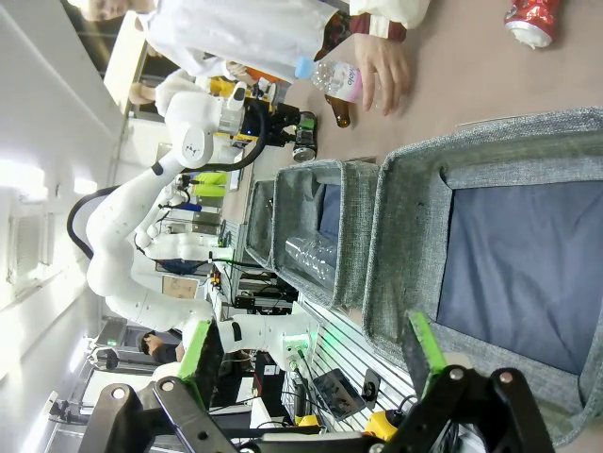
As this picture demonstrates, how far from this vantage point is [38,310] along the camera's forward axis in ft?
8.494

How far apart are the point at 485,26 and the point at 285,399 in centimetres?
121.6

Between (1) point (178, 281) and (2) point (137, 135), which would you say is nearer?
(1) point (178, 281)

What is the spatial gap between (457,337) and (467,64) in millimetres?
335

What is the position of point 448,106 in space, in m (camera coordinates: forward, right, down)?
(0.402, 0.194, -0.168)

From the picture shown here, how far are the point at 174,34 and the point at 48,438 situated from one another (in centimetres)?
350.4

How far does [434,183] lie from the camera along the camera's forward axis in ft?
1.300

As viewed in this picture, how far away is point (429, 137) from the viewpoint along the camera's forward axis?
437 mm

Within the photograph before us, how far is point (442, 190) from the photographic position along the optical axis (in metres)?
0.388

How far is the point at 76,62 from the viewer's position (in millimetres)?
2810

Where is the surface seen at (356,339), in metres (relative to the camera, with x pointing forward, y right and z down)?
(0.810, 0.134, 0.259)

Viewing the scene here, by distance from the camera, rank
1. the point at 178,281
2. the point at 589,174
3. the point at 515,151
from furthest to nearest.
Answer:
1. the point at 178,281
2. the point at 515,151
3. the point at 589,174

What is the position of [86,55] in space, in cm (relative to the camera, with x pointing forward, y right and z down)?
(297.4, -245.7, -203.2)

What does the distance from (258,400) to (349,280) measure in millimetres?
899

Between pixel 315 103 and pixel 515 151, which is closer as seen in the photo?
pixel 515 151

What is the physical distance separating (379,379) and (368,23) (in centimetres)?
69.5

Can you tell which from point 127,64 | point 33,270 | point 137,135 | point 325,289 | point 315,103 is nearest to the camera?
point 325,289

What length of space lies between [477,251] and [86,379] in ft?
15.605

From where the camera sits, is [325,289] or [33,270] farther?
[33,270]

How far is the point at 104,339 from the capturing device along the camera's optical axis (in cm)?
475.9

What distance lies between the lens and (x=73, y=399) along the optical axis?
121.38 inches

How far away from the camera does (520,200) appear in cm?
28.7

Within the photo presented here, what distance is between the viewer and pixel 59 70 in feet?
8.102
